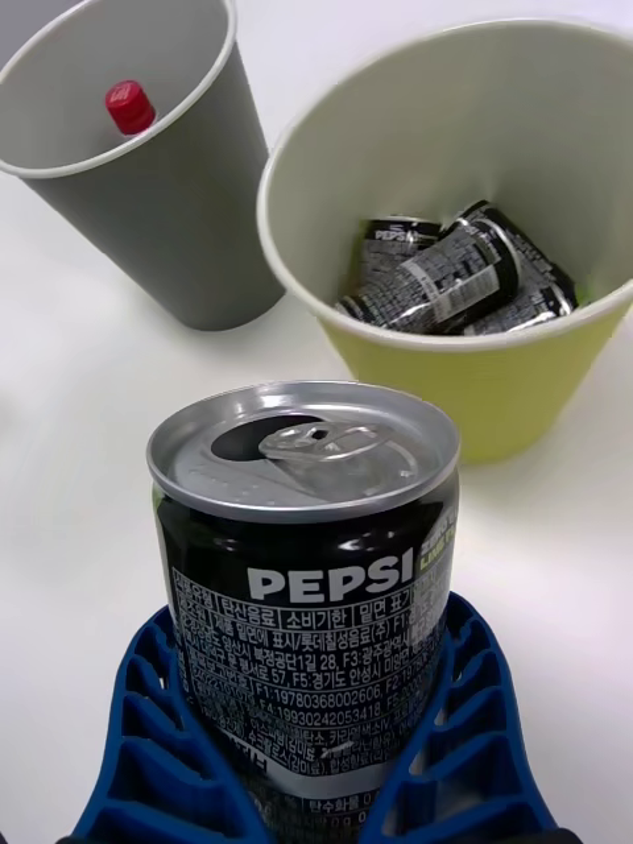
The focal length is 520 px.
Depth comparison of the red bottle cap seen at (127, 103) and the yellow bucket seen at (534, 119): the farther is the red bottle cap.
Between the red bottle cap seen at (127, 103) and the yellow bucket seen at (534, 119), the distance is 28 centimetres.
